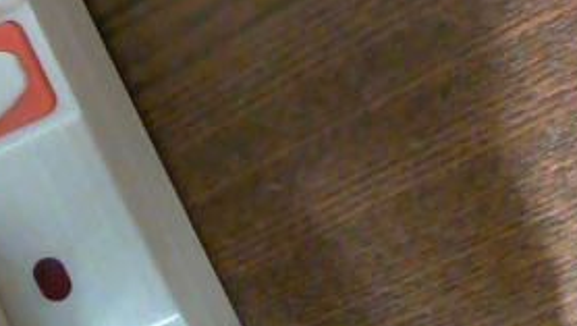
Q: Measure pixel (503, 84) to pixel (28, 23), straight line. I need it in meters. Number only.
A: 0.076
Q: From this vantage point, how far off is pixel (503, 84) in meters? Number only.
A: 0.110
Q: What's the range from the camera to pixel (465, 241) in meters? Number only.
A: 0.114
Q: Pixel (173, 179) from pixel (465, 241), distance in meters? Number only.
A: 0.054
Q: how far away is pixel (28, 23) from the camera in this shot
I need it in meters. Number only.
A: 0.108
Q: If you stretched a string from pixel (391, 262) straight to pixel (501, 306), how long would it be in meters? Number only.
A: 0.020
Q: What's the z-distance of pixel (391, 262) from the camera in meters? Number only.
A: 0.118
